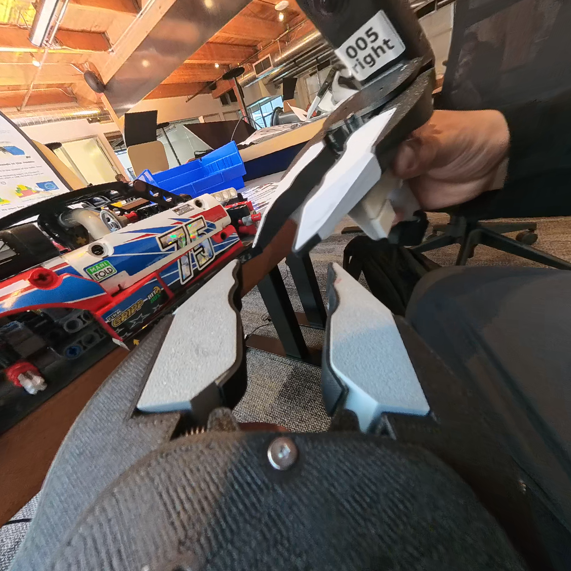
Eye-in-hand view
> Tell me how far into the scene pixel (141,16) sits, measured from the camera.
406.6 cm.
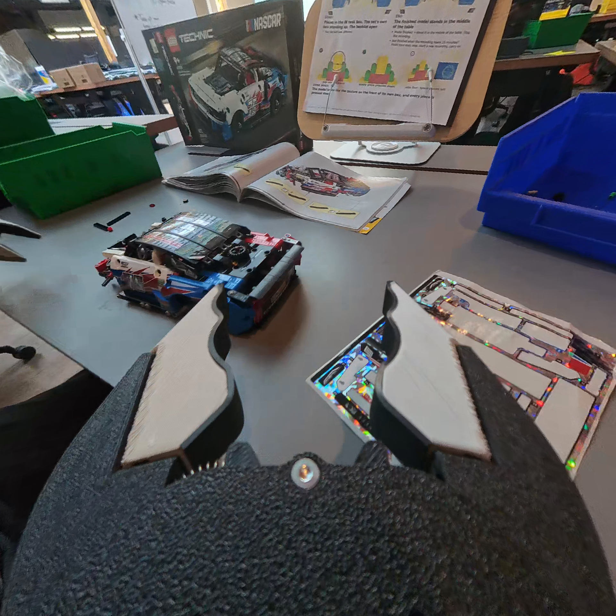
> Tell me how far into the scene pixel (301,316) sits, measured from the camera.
27.1 cm.
